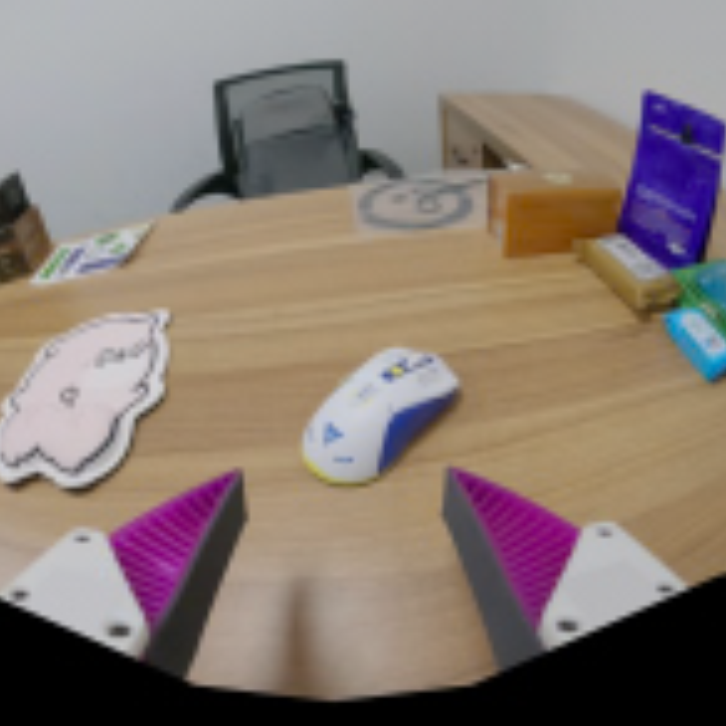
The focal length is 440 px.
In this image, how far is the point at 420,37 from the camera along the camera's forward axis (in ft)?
4.15

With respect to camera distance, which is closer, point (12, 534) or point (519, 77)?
point (12, 534)

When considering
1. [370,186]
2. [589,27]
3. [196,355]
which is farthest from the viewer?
[589,27]

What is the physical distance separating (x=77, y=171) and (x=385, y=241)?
1777 mm

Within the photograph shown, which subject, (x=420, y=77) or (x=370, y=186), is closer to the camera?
(x=370, y=186)

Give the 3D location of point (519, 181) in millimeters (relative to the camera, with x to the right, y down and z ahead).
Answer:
(171, -188, 414)

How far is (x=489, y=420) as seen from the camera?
29.9 cm

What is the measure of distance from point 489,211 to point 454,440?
29.5 cm

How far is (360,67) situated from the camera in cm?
134.3

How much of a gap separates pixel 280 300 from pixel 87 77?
169.9cm

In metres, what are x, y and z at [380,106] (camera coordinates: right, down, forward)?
(0.080, -0.967, 1.453)

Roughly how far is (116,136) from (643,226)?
186.5 cm

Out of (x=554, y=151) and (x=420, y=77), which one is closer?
(x=554, y=151)

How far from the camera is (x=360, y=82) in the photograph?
1383mm

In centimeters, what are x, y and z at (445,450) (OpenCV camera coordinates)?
(5.5, 5.9, 28.7)

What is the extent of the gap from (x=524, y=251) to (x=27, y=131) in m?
2.11

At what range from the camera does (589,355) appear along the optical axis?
0.33m

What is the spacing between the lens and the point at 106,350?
1.282 ft

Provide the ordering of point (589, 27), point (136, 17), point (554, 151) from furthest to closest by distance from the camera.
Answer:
point (136, 17), point (589, 27), point (554, 151)

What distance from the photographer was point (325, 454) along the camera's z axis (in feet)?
0.89

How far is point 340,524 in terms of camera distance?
0.25m

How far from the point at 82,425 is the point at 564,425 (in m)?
0.37

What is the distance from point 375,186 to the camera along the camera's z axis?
0.62 m
